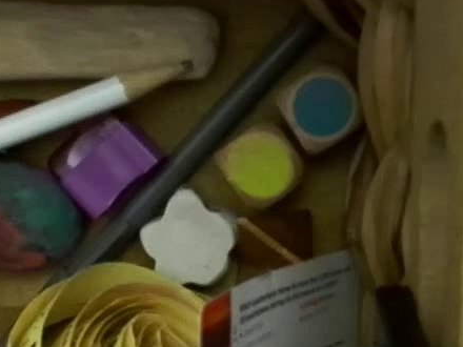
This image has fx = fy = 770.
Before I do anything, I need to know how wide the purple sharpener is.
0.026 metres, roughly.

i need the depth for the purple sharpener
0.214 metres from the camera.

